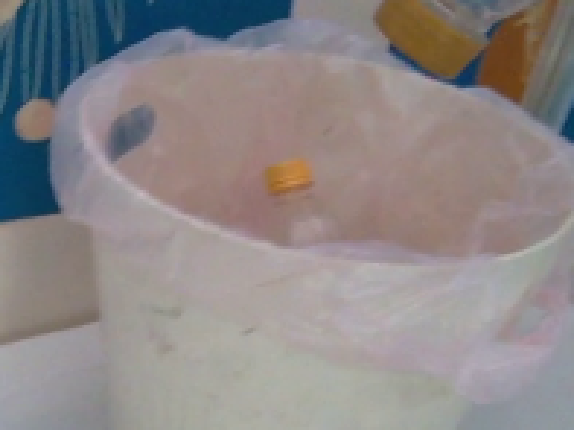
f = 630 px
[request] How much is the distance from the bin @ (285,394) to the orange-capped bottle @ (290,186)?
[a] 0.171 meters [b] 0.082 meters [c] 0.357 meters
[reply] a
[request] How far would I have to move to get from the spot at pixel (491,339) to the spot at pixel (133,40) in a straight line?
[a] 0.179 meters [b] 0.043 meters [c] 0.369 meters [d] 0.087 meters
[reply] c
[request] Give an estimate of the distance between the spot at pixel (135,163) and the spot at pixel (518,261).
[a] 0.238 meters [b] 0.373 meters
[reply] a
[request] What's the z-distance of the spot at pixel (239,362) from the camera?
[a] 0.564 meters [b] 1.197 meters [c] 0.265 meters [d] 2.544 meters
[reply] c
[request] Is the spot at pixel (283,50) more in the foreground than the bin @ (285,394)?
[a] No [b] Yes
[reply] a
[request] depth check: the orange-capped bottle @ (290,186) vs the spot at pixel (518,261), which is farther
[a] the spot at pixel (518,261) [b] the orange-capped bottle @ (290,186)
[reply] b
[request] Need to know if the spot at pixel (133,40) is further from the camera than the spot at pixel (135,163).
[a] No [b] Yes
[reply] b
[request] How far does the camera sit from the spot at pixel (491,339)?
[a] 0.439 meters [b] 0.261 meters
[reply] b
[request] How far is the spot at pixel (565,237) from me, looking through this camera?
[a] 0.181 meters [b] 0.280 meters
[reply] b
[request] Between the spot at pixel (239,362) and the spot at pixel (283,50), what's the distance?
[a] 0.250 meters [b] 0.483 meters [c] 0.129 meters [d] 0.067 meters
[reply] a
